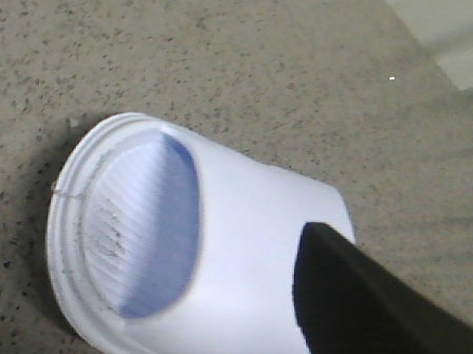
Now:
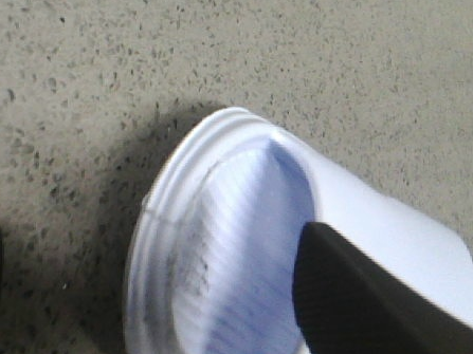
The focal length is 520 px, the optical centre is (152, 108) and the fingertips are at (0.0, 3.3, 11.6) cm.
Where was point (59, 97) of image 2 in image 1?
out of view
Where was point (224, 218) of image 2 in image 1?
[132, 198]
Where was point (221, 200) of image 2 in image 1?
[126, 183]
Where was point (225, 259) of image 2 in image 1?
[138, 230]
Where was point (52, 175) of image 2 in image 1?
out of view
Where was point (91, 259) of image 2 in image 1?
[25, 243]
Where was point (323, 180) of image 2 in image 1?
[205, 156]
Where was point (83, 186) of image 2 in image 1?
[10, 188]
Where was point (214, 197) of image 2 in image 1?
[118, 180]
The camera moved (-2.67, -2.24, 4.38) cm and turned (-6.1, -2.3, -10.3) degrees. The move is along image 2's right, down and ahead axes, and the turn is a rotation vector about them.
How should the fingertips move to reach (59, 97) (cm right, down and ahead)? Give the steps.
Same point in image 1: out of view, so can't triangulate
Depth ≈ 14.7 cm
Right of the camera = (x − centre x) × depth / focal length = (59 − 152) × 14.7 / 520 = -2.6 cm
Down from the camera = (y − centre y) × depth / focal length = (97 − 108) × 14.7 / 520 = -0.3 cm
Offset = (right, down, depth) − fingertips = (-2.6, -0.3, 14.7) − (0.0, 3.3, 11.6) = (-2.6, -3.6, 3.1) cm
Would closing now pinch that exact spot? no
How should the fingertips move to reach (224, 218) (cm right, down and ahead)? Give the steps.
Same point in image 1: (132, 198)
Lens distortion: small
Without the rotation = (132, 198) rotated by (6.1, 2.3, 10.3) degrees = (142, 139)
Shift in x = 142 − 224 = -82 px
Pixels from centre = 142 − 152 = -10 px
Depth = (focal length × move right − pixels from centre × move ahead) / shift = (520 × (-2.67) − (-10) × 4.38) / (-82) = (-1388.4 − (-43.8)) / (-82) = -1344.6 / (-82) = 16.4 cm
Right of the camera = (x − centre x) × depth / focal length = (224 − 152) × 16.4 / 520 = 2.3 cm
Down from the camera = (y − centre y) × depth / focal length = (218 − 108) × 16.4 / 520 = 3.5 cm
Offset = (right, down, depth) − fingertips = (2.3, 3.5, 16.4) − (0.0, 3.3, 11.6) = (2.3, 0.2, 4.8) cm
Would closing now pinch that exact spot? no
